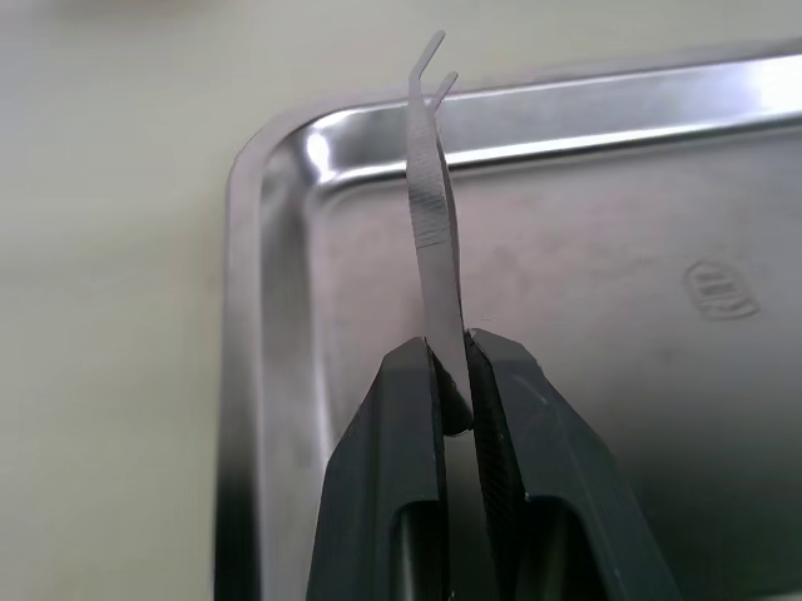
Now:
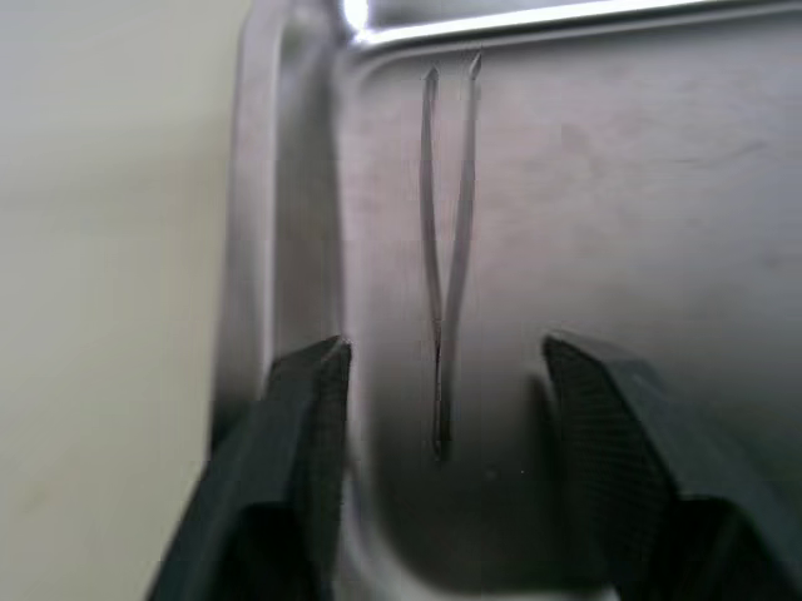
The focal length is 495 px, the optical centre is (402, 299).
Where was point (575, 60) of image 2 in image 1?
[497, 184]
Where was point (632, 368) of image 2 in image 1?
on the gripper
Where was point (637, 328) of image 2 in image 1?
hidden
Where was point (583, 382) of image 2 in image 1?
on the gripper
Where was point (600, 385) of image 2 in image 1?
on the gripper
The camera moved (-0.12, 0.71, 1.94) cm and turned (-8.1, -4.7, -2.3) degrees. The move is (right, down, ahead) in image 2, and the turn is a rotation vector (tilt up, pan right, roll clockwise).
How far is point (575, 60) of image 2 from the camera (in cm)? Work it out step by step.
Same point in image 1: (497, 184)
Lens distortion: small
Without the rotation = (497, 184) rotated by (8.1, 4.7, 2.3) degrees = (552, 109)
Parallax in y = 109 − 60 = 49 px
Pixels from centre = 109 − 299 = -190 px
Depth = (focal length × move down − pixels from centre × move ahead) / parallax = (495 × 0.71 − (-190) × 1.94) / 49 = (351.45 − (-368.6)) / 49 = 720.05 / 49 = 14.7 cm
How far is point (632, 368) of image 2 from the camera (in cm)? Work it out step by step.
Same point in image 1: it moves with the camera, so can't triangulate
Estimated depth ≈ 7.6 cm
